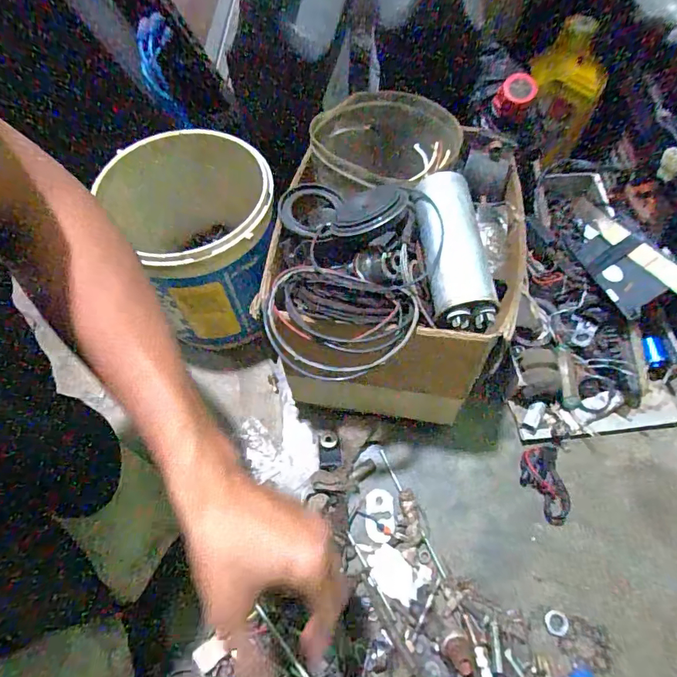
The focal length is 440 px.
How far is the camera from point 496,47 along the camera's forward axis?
532mm

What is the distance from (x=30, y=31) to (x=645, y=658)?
0.823 metres

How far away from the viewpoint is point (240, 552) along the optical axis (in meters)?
0.270

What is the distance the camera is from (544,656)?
1.368 feet

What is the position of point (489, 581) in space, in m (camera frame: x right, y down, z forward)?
(0.156, 0.251, 0.450)

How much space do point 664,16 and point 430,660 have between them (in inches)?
26.21

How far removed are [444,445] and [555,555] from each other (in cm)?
15.5

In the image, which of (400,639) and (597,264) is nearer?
(400,639)

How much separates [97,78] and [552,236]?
54.3cm

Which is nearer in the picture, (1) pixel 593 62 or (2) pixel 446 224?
(2) pixel 446 224

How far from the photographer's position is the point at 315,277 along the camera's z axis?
0.381m

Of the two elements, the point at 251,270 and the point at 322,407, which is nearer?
the point at 251,270

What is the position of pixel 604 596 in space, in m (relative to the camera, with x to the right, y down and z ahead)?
(0.269, 0.261, 0.442)

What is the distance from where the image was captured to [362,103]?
0.467 m

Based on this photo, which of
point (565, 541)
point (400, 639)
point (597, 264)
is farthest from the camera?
point (597, 264)

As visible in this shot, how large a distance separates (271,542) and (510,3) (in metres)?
0.585

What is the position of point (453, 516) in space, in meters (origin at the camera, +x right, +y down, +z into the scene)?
(0.126, 0.195, 0.478)

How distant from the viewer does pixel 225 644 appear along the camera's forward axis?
1.391ft

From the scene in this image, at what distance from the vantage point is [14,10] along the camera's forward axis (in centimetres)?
38.7

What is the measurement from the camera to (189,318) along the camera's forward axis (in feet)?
1.602

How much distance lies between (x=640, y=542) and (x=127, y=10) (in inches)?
29.58

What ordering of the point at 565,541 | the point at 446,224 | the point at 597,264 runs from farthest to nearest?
the point at 597,264, the point at 565,541, the point at 446,224

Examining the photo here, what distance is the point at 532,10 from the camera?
19.18 inches
